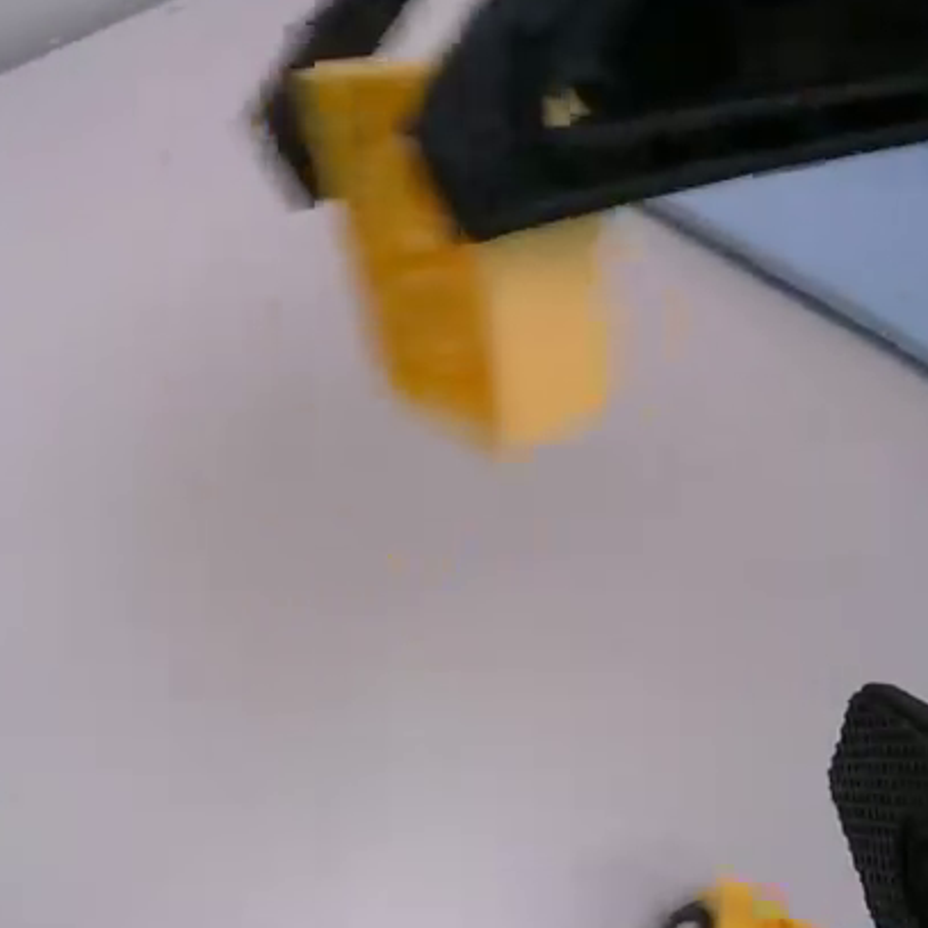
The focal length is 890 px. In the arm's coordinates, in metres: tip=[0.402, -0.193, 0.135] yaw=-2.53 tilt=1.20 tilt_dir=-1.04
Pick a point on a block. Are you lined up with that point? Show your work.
Block: pixel (536, 329)
Spot straight below the gripper: below the image
Gap right in the image ≈ 0.009 m
Gap up in the image ≈ 0.038 m
Image right, in the arm's axes = (cos(yaw), sin(yaw)) = (cos(-2.53), sin(-2.53)) = (-0.819, -0.574)
Image up, in the arm's axes = (-sin(yaw), cos(yaw)) = (0.574, -0.819)
Move = gap right · image right + gap up · image up = 0.009 · (-0.819, -0.574) + 0.038 · (0.574, -0.819) = (0.014, -0.036) m
Target = tip + move = (0.402, -0.193) + (0.014, -0.036) = (0.416, -0.229) m
Length of the move = √(0.014² + (-0.036)²) = 0.039 m
Lined up (within 0.02 m)? 0.039 ≥ 0.02, so no
